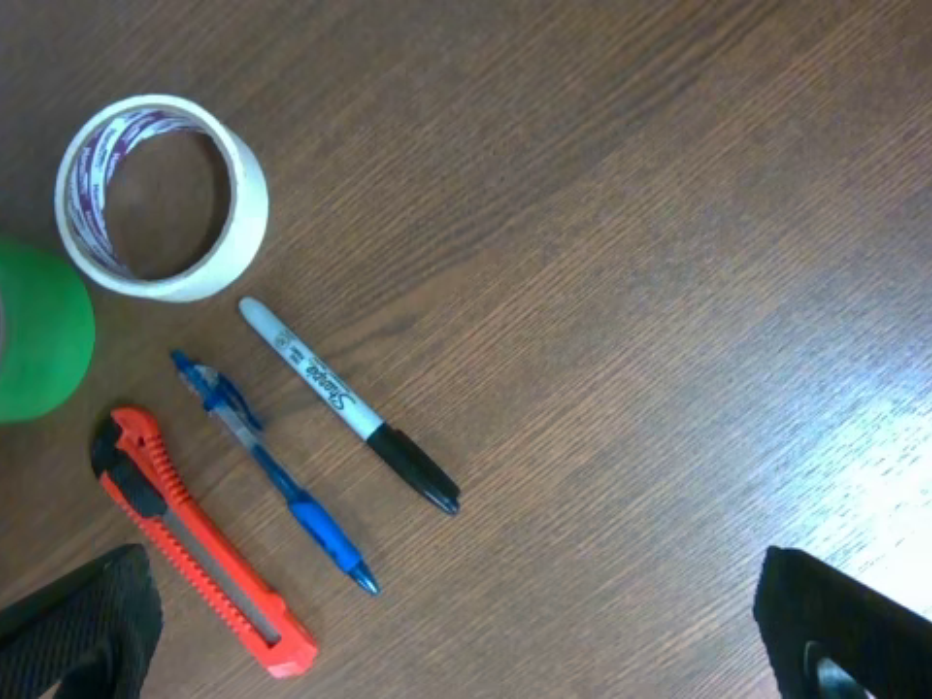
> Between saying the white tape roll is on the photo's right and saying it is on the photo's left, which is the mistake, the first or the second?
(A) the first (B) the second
A
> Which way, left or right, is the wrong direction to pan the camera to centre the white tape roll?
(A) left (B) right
B
